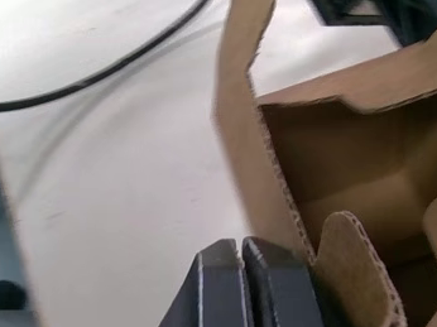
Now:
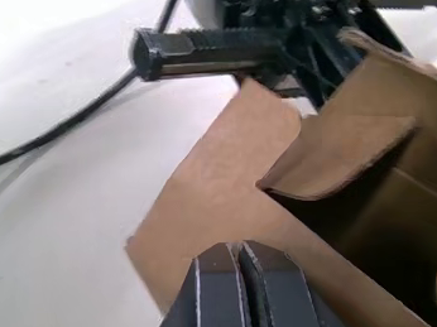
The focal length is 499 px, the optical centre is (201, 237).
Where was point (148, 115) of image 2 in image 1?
[206, 57]
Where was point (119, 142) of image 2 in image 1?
[177, 83]
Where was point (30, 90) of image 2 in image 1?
[84, 32]
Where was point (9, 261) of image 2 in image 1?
[72, 196]
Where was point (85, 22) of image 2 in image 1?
out of view
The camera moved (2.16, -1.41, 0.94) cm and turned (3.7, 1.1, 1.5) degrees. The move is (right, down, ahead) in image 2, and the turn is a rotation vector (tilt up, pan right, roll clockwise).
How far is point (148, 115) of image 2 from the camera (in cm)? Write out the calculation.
Same point in image 1: (206, 57)
Lens distortion: small
Without the rotation = (206, 57) rotated by (-3.7, -1.1, -1.5) degrees = (192, 93)
Parallax in x = 192 - 148 = 44 px
Pixels from centre = 192 - 201 = -9 px
Depth = (focal length * move right - pixels from centre * move ahead) / parallax = (499 * 2.16 - (-9) * 0.94) / 44 = (1077.84 - (-8.46)) / 44 = 1086.3 / 44 = 24.7 cm
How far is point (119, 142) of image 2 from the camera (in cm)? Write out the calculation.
Same point in image 1: (177, 83)
Lens distortion: small
Without the rotation = (177, 83) rotated by (-3.7, -1.1, -1.5) degrees = (164, 118)
Parallax in x = 164 - 119 = 45 px
Pixels from centre = 164 - 201 = -37 px
Depth = (focal length * move right - pixels from centre * move ahead) / parallax = (499 * 2.16 - (-37) * 0.94) / 45 = (1077.84 - (-34.78)) / 45 = 1112.62 / 45 = 24.7 cm
